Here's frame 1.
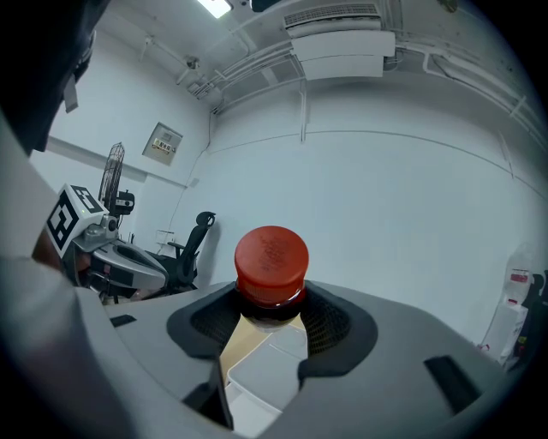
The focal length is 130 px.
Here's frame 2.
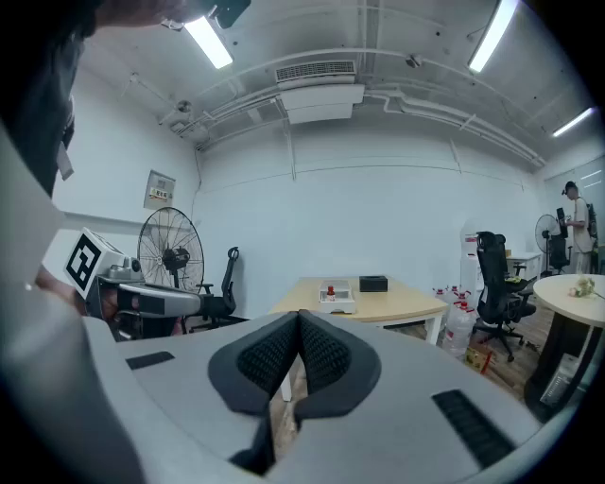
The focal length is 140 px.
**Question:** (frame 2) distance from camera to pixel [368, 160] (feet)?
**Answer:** 5.4

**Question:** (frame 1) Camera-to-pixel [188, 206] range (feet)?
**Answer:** 6.2

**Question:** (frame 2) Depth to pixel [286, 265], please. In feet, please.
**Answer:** 5.8

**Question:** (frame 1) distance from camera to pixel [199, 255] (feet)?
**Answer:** 5.1

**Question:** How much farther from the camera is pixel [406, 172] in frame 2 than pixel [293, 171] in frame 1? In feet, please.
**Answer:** 1.3

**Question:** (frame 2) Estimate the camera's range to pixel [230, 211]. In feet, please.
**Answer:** 6.5

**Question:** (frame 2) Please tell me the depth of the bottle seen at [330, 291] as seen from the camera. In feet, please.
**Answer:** 2.5

